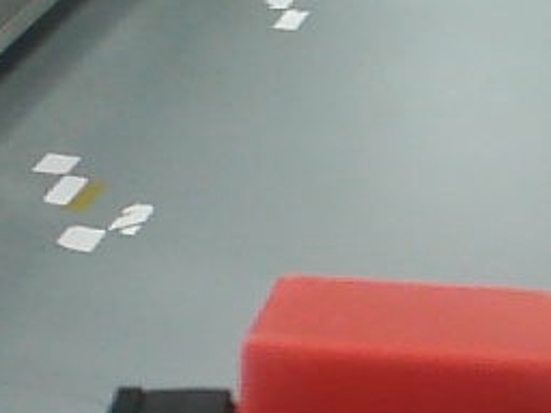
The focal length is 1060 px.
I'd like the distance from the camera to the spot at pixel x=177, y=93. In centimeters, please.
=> Approx. 192.6 centimeters.
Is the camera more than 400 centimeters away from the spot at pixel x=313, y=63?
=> No.
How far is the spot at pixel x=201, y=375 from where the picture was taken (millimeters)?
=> Approx. 1398 millimeters.
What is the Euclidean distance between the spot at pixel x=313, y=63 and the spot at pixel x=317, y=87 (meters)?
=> Approx. 0.075 meters.
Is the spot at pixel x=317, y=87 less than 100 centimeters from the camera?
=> No.
